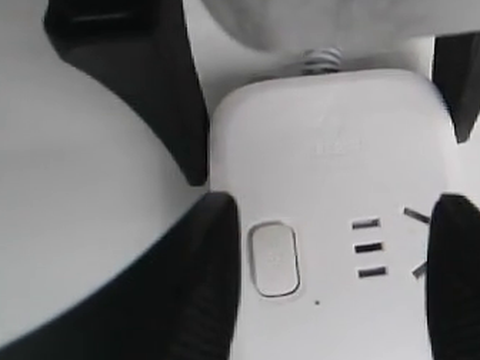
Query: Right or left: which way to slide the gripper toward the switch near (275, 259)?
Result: left
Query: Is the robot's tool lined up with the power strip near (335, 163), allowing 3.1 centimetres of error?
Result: Yes.
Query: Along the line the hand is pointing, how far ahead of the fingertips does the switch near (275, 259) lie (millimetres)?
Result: 58
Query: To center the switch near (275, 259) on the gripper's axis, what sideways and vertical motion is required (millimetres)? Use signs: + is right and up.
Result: -14, -35
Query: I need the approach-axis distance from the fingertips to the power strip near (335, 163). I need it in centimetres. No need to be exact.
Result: 7
